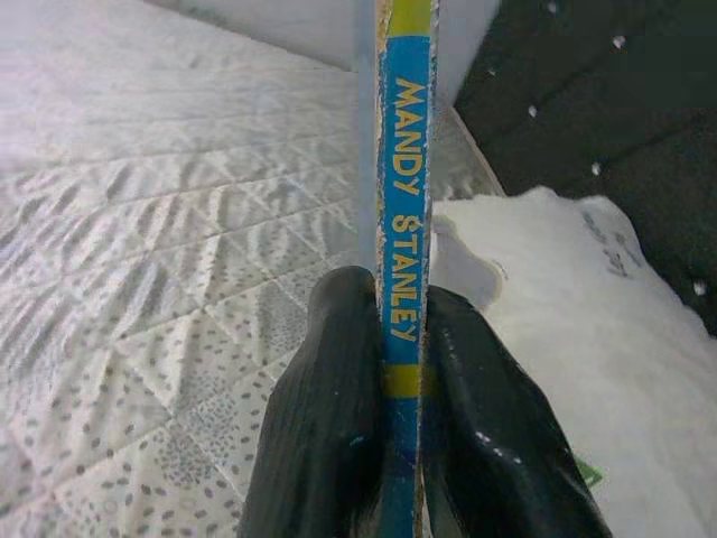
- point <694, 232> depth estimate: 59.3cm.
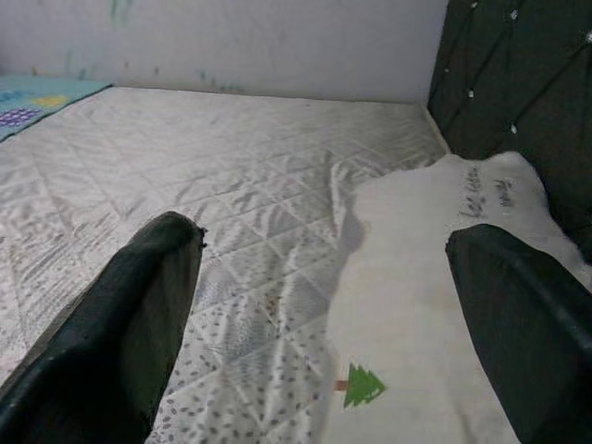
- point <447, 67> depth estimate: 109.6cm.
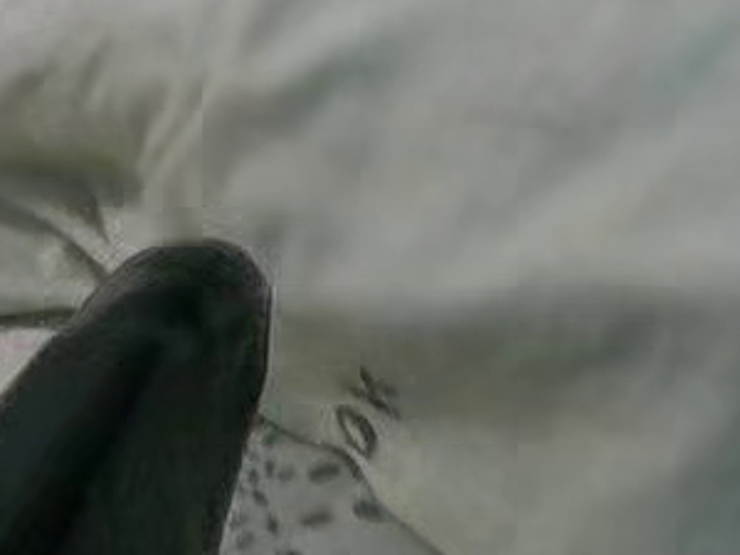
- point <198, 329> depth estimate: 8.4cm.
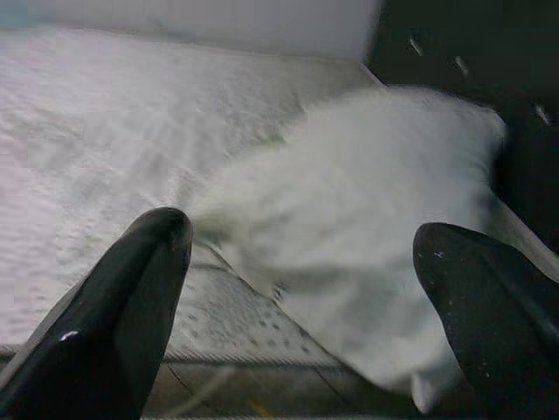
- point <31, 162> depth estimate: 57.0cm.
